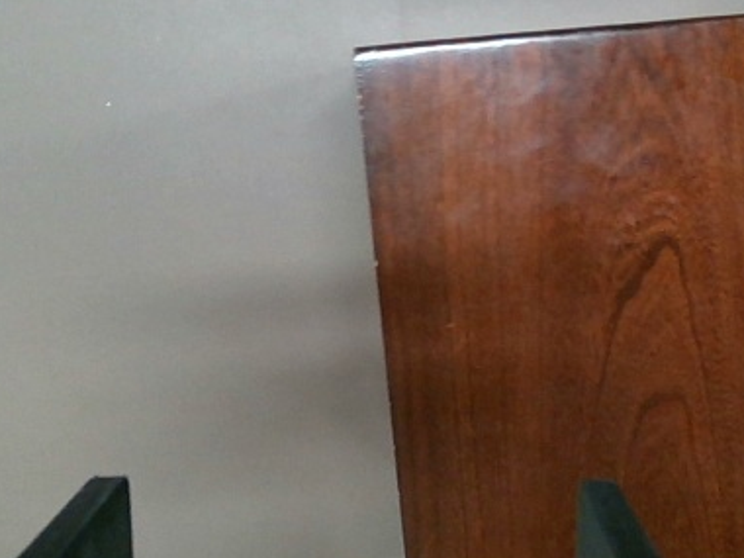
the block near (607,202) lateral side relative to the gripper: right
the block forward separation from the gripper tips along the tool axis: 10in
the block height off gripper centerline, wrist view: up: 2in
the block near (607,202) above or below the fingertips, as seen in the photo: above
